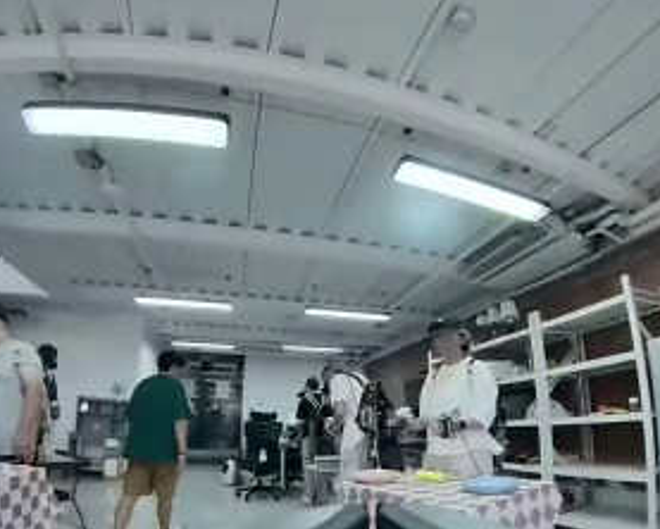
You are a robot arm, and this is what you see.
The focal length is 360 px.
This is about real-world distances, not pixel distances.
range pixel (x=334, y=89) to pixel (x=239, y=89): 0.63 m.
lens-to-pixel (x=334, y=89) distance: 1.91 m.
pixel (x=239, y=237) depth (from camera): 3.68 m.
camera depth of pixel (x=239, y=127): 2.45 m.
